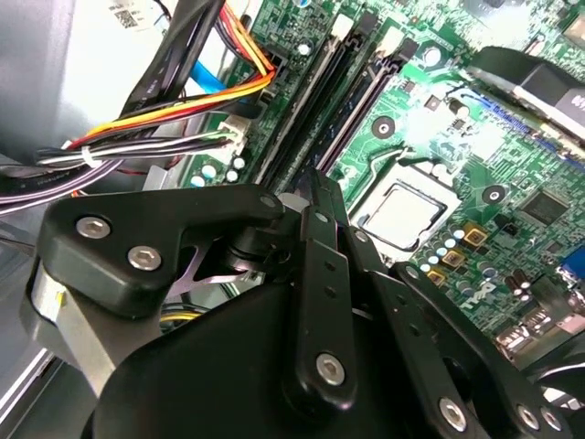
Judging by eye, pixel (532, 221) is 0.208 m from the camera.
The segment joining pixel (318, 37) and pixel (264, 386) has a length of 0.155 m.
Relative to the camera, pixel (264, 386) sits at a depth of 0.062 m.
In this photo, of pixel (171, 161) and pixel (318, 37), the more distant one is pixel (171, 161).
Pixel (466, 42) has a depth from the camera of 0.163 m.
The 3D distance between pixel (22, 122) and pixel (521, 182) comes to 0.293 m.
The range from the camera to pixel (521, 182) is 0.196 m.
Pixel (22, 122) appears at a camera distance of 0.217 m.
